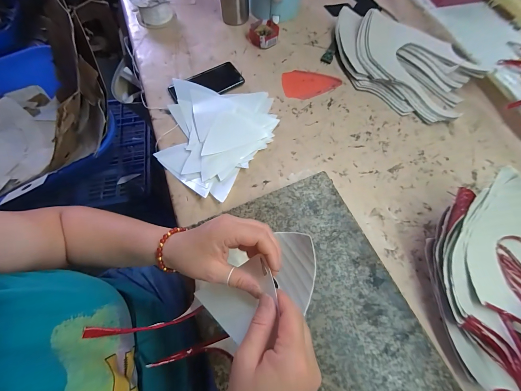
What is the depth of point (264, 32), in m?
0.573
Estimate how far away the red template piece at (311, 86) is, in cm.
54.5
